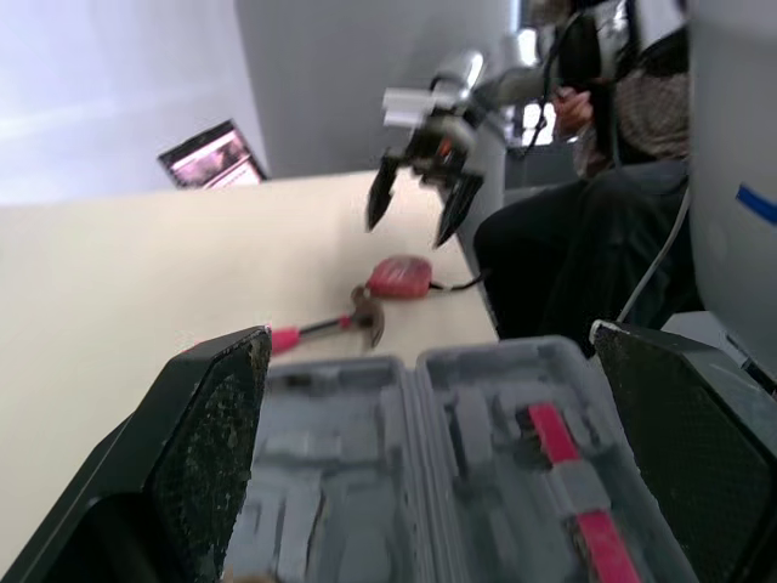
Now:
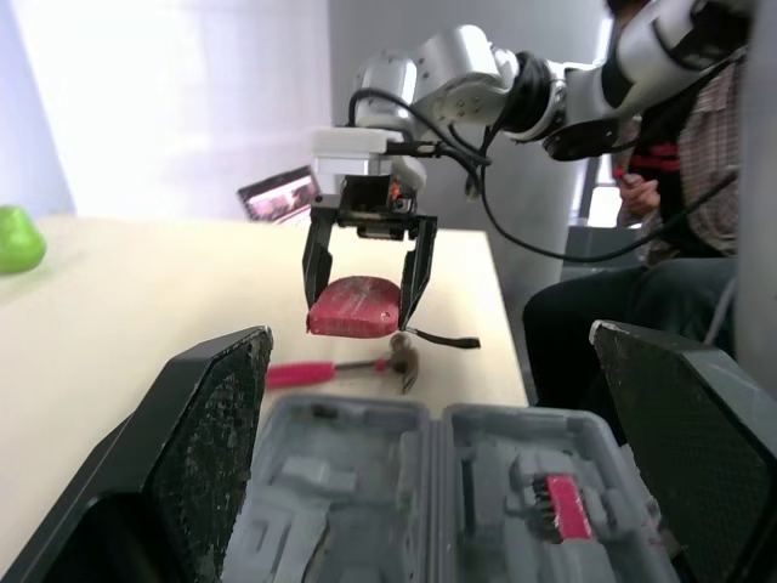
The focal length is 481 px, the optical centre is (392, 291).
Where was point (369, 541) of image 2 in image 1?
[367, 502]
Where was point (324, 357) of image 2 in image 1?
[287, 324]
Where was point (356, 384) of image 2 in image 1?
[322, 345]
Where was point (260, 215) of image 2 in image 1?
[188, 180]
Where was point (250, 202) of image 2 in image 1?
[175, 167]
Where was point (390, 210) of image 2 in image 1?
moved
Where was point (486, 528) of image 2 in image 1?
[478, 468]
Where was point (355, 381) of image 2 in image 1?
[321, 343]
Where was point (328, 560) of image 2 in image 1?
[329, 529]
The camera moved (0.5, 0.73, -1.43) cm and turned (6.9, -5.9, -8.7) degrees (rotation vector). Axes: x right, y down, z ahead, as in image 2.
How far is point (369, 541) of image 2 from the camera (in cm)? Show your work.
In image 1: (367, 502)
Lens distortion: small
With the camera's turn undone = (367, 502) rotated by (-6.9, 5.9, 8.7) degrees = (378, 571)
Parallax in y = 571 - 541 = 30 px
Pixels from centre = 571 - 291 = 280 px
Depth = (focal length · move down - pixels from centre · move ahead) / parallax = (481 · 0.73 - 280 · (-1.43)) / 30 = (351.13 - (-400.4)) / 30 = 751.53 / 30 = 25.1 cm
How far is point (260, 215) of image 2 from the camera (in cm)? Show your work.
In image 1: (188, 180)
Lens distortion: small
With the camera's turn undone = (188, 180) rotated by (-6.9, 5.9, 8.7) degrees = (261, 218)
Parallax in y = 218 - 215 = 3 px, too small to triangulate
Depth by eye ≈ 97.8 cm
